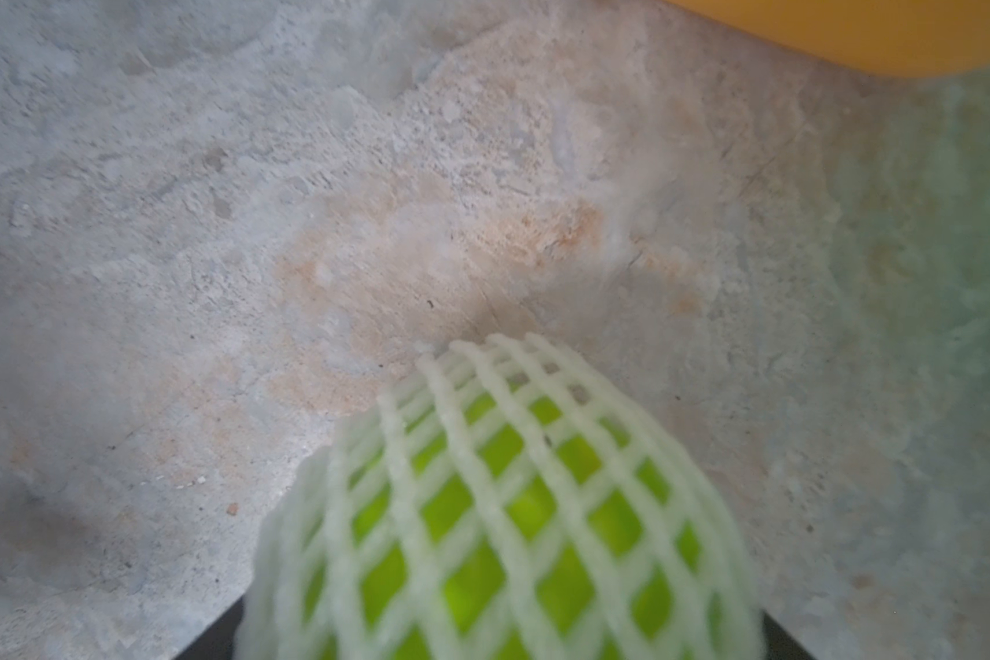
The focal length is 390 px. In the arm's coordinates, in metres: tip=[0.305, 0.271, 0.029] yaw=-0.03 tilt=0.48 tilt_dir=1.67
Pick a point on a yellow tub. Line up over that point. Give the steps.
Yellow tub: at (889, 19)
Where the gripper would land: (498, 523)
Error right in the image ≈ 0.078 m
Error up in the image ≈ 0.109 m
Image right, in the arm's axes = (cos(yaw), sin(yaw)) = (cos(-0.03), sin(-0.03)) = (1.000, -0.030)
Image up, in the arm's axes = (-sin(yaw), cos(yaw)) = (0.030, 1.000)
Move = error right * image right + error up * image up = 0.078 * (1.000, -0.030) + 0.109 * (0.030, 1.000) = (0.081, 0.107) m
Goal = tip + move = (0.305, 0.271) + (0.081, 0.107) = (0.386, 0.378) m
Distance to move = sqrt(0.081^2 + 0.107^2) = 0.134 m
Lined up to begin with (within 0.02 m)? 0.134 >= 0.02, so no
